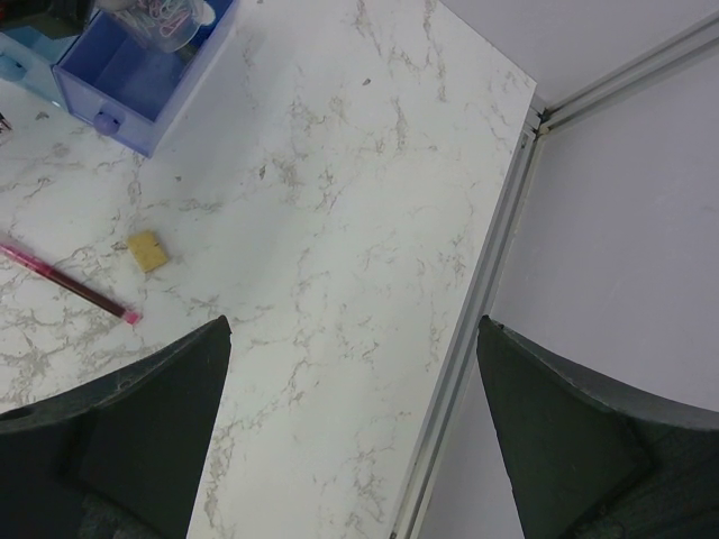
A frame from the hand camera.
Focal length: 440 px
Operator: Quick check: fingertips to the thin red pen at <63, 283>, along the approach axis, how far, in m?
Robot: 0.145
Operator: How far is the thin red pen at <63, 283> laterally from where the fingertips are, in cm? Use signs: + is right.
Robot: -23.9
